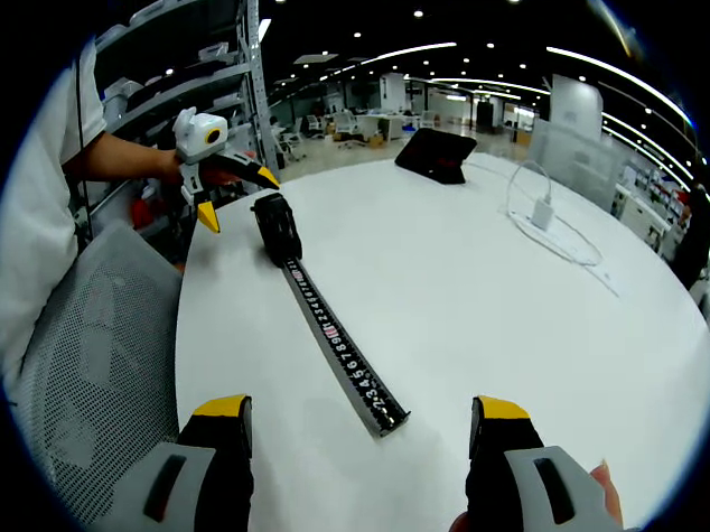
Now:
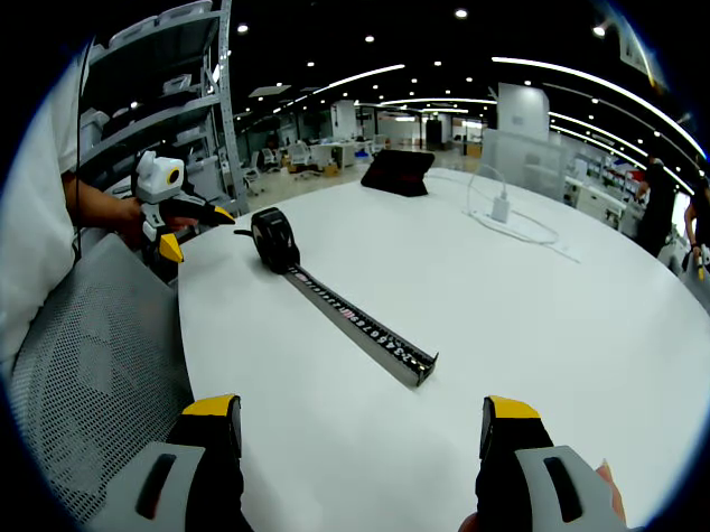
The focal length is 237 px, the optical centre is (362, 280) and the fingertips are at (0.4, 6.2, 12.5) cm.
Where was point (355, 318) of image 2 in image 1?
[337, 340]
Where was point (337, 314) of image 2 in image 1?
[320, 330]
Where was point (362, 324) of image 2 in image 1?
[342, 349]
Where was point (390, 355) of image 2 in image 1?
[359, 396]
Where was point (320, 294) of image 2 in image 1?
[310, 300]
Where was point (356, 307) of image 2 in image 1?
[342, 325]
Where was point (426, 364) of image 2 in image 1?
[396, 416]
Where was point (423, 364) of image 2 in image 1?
[393, 416]
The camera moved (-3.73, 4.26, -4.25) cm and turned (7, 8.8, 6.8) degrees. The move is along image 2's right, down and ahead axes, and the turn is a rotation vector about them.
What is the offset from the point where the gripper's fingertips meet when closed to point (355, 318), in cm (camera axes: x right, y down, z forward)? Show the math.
Match in image 1: (337, 340)
Lens distortion: small
Without the rotation = (337, 340) rotated by (-7, -8.8, -6.8) degrees = (307, 379)
Disparity in y = 379 - 318 = 61 px
Pixels from centre = 379 - 280 = 99 px
Depth = (focal length × move down - pixels from centre × move ahead) / disparity = (237 × 4.26 - 99 × (-4.25)) / 61 = (1009.62 - (-420.75)) / 61 = 1430.37 / 61 = 23.4 cm
Right of the camera = (x - centre x) × depth / focal length = (355 - 362) × 23.4 / 237 = -0.7 cm
Down from the camera = (y - centre y) × depth / focal length = (318 - 280) × 23.4 / 237 = 3.8 cm
From the fingertips = (right, down, depth) - fingertips = (-0.7, 3.8, 23.4) - (0.4, 6.2, 12.5) = (-1.1, -2.4, 10.9) cm
Between the fingers? no
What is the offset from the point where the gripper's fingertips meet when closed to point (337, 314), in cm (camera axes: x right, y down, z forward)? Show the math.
Match in image 1: (320, 330)
Lens distortion: small
Without the rotation = (320, 330) rotated by (-7, -8.8, -6.8) degrees = (287, 371)
Disparity in y = 371 - 314 = 57 px
Pixels from centre = 371 - 280 = 91 px
Depth = (focal length × move down - pixels from centre × move ahead) / disparity = (237 × 4.26 - 91 × (-4.25)) / 57 = (1009.62 - (-386.75)) / 57 = 1396.37 / 57 = 24.5 cm
Right of the camera = (x - centre x) × depth / focal length = (337 - 362) × 24.5 / 237 = -2.6 cm
Down from the camera = (y - centre y) × depth / focal length = (314 - 280) × 24.5 / 237 = 3.5 cm
From the fingertips = (right, down, depth) - fingertips = (-2.6, 3.5, 24.5) - (0.4, 6.2, 12.5) = (-3.0, -2.7, 12.0) cm
Between the fingers? no
